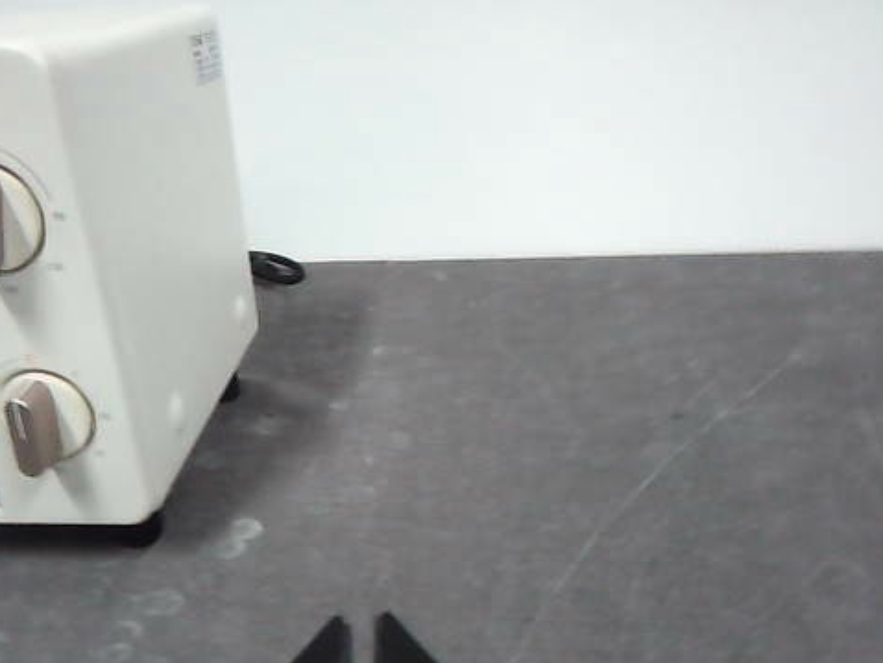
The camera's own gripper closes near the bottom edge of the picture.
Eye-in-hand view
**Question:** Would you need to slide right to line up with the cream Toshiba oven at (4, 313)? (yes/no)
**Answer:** no

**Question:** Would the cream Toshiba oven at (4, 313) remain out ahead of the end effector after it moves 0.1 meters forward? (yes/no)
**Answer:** yes

